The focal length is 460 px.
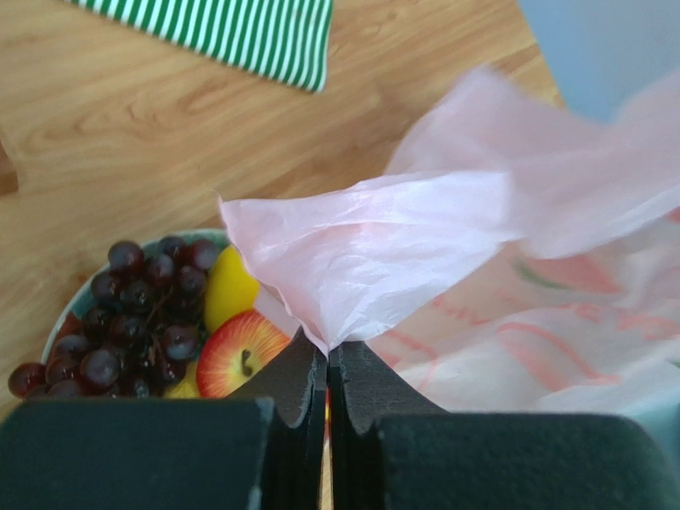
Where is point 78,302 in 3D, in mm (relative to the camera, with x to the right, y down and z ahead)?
(-164, 30, 284)

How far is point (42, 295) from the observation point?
299mm

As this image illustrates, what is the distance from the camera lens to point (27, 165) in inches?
12.03

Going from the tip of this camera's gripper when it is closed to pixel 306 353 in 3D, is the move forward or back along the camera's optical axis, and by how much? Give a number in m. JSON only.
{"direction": "back", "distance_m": 0.045}

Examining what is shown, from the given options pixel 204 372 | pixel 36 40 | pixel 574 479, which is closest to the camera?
pixel 574 479

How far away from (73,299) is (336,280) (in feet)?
0.776

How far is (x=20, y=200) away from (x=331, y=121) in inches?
10.70

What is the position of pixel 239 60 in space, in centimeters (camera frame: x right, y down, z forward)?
(-8.8, -17.0, 40.1)

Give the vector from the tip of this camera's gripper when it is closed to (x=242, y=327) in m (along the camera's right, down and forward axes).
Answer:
(-0.050, 0.020, 0.103)

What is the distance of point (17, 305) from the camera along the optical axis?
291mm

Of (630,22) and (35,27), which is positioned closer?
(35,27)

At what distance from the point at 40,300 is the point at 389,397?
29.9cm

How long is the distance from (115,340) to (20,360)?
0.078m

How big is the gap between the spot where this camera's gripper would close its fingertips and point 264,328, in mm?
108

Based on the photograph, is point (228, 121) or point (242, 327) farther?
point (228, 121)

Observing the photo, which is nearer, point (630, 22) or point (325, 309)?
point (325, 309)

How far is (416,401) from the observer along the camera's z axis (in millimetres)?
81

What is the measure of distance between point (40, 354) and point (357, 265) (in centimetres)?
26.9

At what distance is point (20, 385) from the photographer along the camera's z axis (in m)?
0.246

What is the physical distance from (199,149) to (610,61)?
0.609 meters

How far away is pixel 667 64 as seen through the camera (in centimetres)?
62.3

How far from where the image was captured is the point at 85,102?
0.332 m

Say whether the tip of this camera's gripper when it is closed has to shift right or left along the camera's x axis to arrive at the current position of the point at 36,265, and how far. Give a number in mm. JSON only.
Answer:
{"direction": "left", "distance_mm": 199}

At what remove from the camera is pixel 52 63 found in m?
0.323

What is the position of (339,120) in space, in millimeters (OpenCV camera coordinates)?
(-1, -133, 458)

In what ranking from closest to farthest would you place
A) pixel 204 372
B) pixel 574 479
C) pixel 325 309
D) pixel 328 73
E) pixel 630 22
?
pixel 574 479, pixel 325 309, pixel 204 372, pixel 328 73, pixel 630 22

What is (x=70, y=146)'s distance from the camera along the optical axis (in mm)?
322
